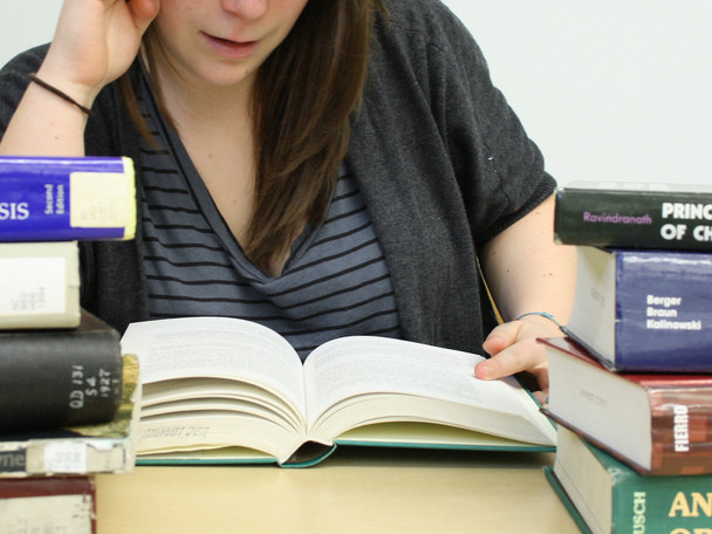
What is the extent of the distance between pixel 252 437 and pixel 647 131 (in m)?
1.38

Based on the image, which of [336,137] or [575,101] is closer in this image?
[336,137]

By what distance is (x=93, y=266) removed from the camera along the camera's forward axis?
107 centimetres

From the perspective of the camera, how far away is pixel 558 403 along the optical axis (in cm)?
66

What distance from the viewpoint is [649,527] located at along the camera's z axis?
55cm

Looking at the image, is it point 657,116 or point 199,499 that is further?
point 657,116

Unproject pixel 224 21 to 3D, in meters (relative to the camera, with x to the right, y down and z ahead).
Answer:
(-0.14, -0.26, 0.95)

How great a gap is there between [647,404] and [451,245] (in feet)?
2.19

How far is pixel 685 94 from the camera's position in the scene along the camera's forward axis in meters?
1.82

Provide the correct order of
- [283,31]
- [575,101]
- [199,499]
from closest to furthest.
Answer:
1. [199,499]
2. [283,31]
3. [575,101]

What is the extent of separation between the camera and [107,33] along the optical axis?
3.12ft

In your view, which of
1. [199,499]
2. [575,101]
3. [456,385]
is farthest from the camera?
[575,101]

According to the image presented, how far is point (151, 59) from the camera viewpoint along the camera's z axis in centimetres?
111

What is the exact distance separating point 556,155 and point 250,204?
89 centimetres

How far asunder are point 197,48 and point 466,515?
2.00ft

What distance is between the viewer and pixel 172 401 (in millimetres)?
697

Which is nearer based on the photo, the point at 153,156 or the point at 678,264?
the point at 678,264

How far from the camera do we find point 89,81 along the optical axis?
927mm

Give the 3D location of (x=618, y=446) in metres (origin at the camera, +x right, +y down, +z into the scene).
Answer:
(0.16, 0.11, 0.57)

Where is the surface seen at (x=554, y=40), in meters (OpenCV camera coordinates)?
(0.39, -0.44, 1.79)

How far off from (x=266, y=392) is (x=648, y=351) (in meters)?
0.29

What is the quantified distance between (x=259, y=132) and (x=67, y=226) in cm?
66

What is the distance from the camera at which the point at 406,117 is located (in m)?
1.19
